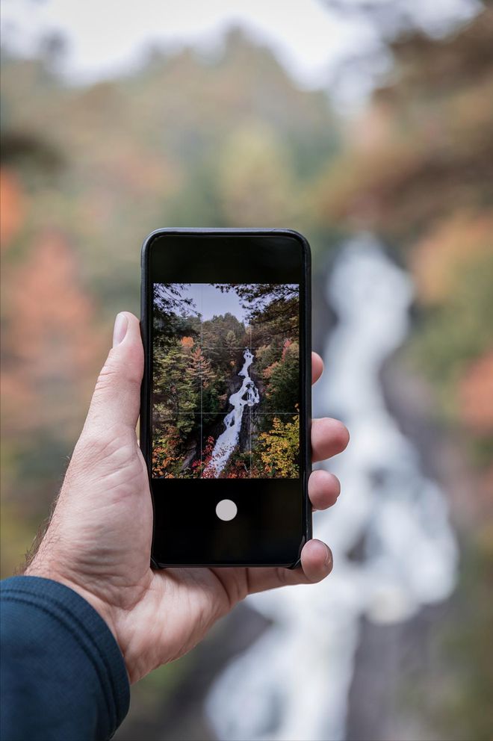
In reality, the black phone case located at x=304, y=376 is 7.3 cm wide.
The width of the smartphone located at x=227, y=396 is 7.2 cm.
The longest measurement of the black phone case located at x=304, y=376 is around 14.6 cm.
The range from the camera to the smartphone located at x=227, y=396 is 40.5 cm.
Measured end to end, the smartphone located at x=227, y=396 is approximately 14.6 cm.
